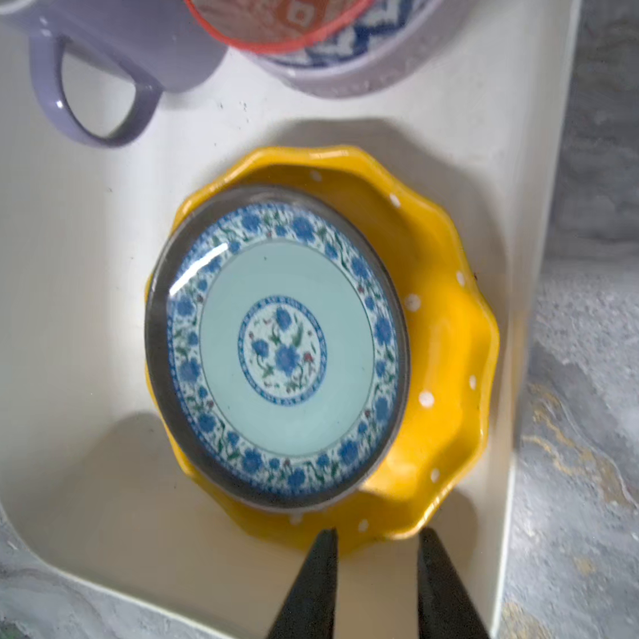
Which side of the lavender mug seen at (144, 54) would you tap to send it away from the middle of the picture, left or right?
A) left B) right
B
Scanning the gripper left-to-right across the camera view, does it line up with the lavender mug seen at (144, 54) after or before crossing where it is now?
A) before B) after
A
